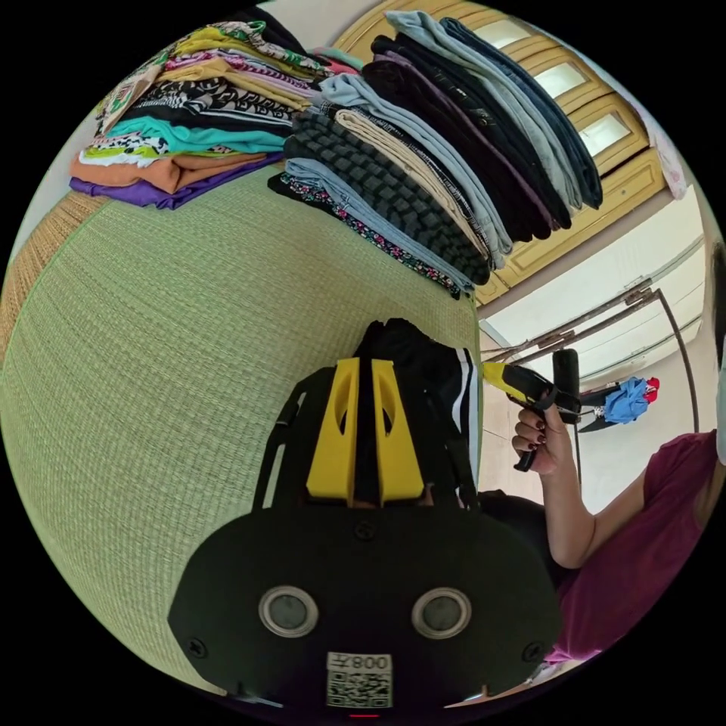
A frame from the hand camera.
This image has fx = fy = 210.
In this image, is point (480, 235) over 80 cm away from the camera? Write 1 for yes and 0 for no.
0
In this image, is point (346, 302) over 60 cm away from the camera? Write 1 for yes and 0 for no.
0
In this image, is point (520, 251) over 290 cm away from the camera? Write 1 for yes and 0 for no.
0
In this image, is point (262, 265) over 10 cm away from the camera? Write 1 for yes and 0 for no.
1
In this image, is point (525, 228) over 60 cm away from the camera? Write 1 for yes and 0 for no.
0
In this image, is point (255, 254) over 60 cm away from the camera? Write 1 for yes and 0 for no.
0
